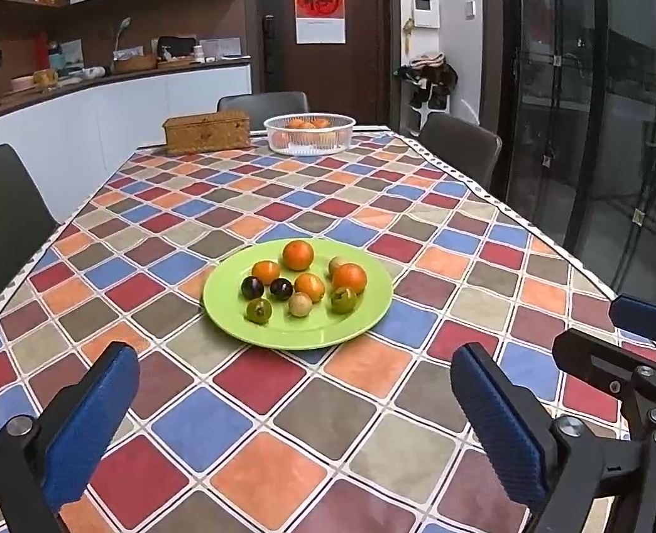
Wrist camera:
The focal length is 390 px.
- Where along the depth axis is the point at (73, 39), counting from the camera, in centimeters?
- 170.2 centimeters
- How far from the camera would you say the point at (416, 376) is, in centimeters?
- 35.6 centimeters
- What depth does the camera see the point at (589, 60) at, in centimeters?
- 118.2 centimeters
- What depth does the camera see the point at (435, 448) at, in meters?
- 0.285 meters
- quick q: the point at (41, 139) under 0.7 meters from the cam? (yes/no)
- No
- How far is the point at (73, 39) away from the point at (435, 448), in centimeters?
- 266.8 centimeters
